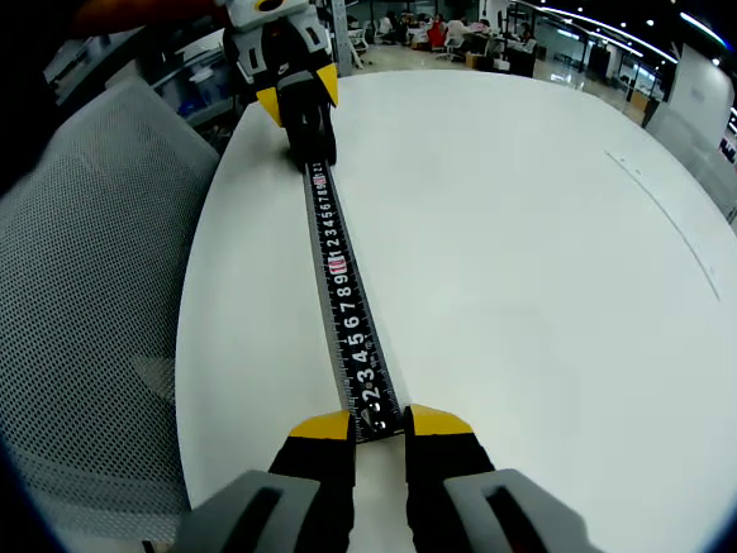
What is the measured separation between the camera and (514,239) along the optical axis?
179 millimetres

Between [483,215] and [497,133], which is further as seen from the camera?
[497,133]

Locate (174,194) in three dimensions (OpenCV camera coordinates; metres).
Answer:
(-0.232, -0.099, 0.245)

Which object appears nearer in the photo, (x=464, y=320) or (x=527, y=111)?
(x=464, y=320)

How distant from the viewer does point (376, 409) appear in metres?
0.11

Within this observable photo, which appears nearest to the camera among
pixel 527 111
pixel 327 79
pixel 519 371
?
pixel 519 371

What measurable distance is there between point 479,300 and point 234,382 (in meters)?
0.16

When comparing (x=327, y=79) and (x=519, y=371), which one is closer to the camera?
(x=519, y=371)

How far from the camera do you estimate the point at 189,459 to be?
4.29 inches

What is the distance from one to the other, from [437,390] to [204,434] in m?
0.14

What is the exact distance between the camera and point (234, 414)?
12.8 cm

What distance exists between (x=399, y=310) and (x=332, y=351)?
4.6 centimetres

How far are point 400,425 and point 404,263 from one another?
0.339 feet

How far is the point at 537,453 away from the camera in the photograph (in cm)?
9.8

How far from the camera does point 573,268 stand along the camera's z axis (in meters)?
0.16

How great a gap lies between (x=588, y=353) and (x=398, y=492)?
141 millimetres

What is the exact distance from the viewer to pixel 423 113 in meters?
0.32

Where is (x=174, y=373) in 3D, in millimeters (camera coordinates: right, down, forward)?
(-152, 73, 157)

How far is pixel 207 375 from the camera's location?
142mm

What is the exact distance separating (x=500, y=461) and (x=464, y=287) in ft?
0.35

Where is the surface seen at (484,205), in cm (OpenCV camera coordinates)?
(9.5, -6.0, 20.2)

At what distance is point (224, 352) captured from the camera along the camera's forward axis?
15.1 cm

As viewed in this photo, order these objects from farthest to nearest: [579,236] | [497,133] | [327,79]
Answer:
[497,133] > [327,79] > [579,236]
